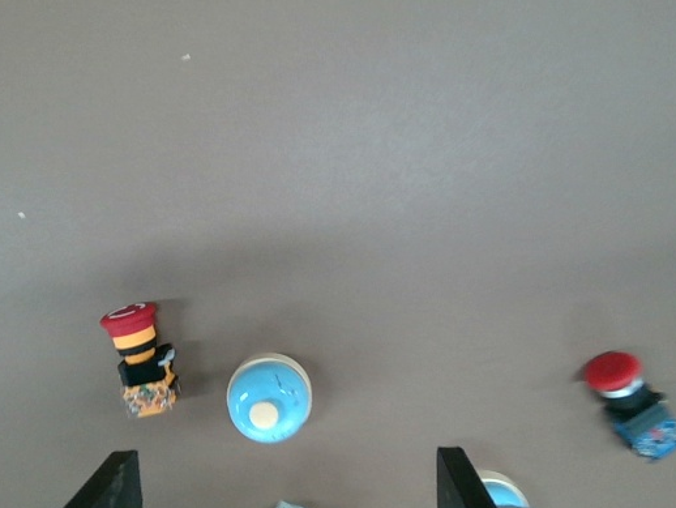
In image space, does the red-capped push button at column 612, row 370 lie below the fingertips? No
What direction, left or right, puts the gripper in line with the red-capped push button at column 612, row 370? Right
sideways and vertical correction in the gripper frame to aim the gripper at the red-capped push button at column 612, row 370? 22.6 cm to the right; 3.4 cm down
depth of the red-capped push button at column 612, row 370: Approx. 36.6 cm
